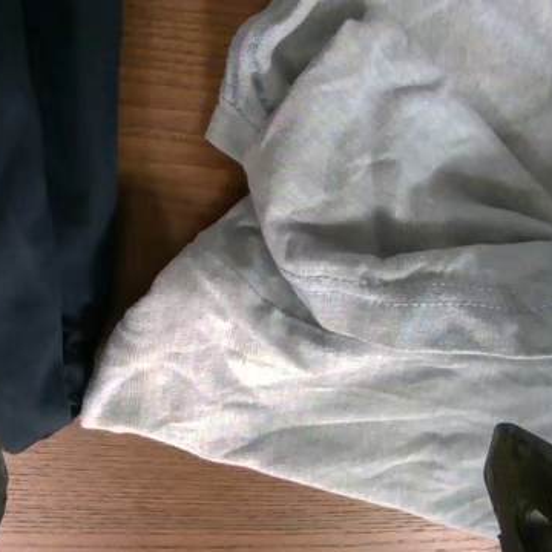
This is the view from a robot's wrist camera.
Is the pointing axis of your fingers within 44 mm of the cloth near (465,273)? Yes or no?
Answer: no
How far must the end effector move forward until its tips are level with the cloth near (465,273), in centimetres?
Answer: approximately 6.8 cm
